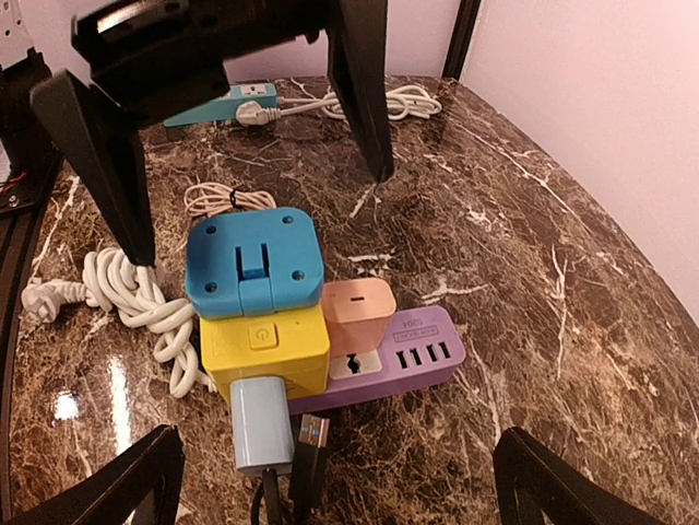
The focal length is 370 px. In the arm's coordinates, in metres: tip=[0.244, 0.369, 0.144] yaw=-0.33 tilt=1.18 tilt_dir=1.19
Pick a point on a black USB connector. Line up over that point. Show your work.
Black USB connector: at (311, 453)
Spot straight below the gripper: (322, 484)
Offset right in the image ≈ -0.005 m
Offset up in the image ≈ 0.013 m
Image right, in the arm's axes = (cos(yaw), sin(yaw)) = (cos(-0.33), sin(-0.33)) = (0.946, -0.324)
Image up, in the arm's axes = (-sin(yaw), cos(yaw)) = (0.324, 0.946)
Move = offset right × image right + offset up × image up = -0.005 × (0.946, -0.324) + 0.013 × (0.324, 0.946) = (-0.001, 0.014) m
New position = tip + move = (0.244, 0.369) + (-0.001, 0.014) = (0.243, 0.383) m
Distance to move = √((-0.001)² + 0.014²) = 0.014 m
Lined up already (within 0.02 m)? 0.014 < 0.02, so yes
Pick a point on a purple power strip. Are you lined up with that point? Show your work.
Purple power strip: at (421, 350)
Spot straight below the gripper: (322, 484)
Offset right in the image ≈ 0.066 m
Offset up in the image ≈ 0.094 m
Image right, in the arm's axes = (cos(yaw), sin(yaw)) = (cos(-0.33), sin(-0.33)) = (0.946, -0.324)
Image up, in the arm's axes = (-sin(yaw), cos(yaw)) = (0.324, 0.946)
Move = offset right × image right + offset up × image up = 0.066 × (0.946, -0.324) + 0.094 × (0.324, 0.946) = (0.093, 0.068) m
New position = tip + move = (0.244, 0.369) + (0.093, 0.068) = (0.337, 0.437) m
Distance to move = √(0.093² + 0.068²) = 0.115 m
Lined up (within 0.02 m)? 0.115 ≥ 0.02, so no
